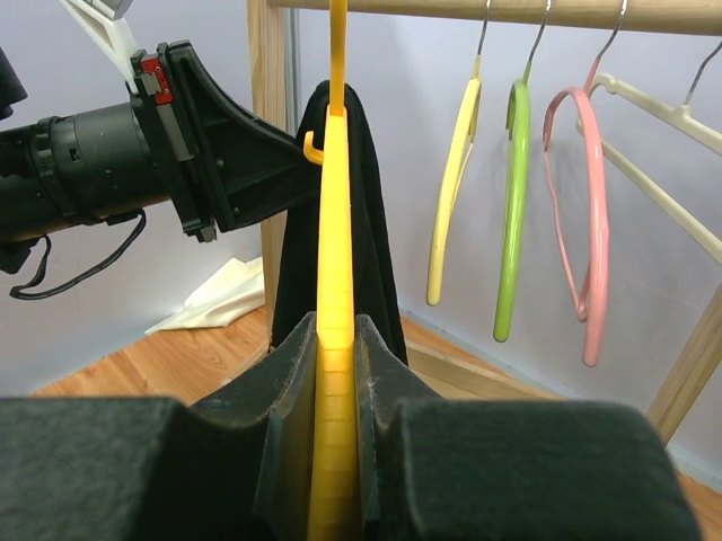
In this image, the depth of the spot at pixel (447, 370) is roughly twenty-nine inches.
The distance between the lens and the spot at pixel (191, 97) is nine inches.
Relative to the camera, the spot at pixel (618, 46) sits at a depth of twenty inches.
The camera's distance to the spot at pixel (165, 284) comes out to thirty-four inches.
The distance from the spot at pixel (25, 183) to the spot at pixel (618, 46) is twenty-four inches.
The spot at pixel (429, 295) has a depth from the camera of twelve inches.
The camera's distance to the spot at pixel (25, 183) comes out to eight inches.
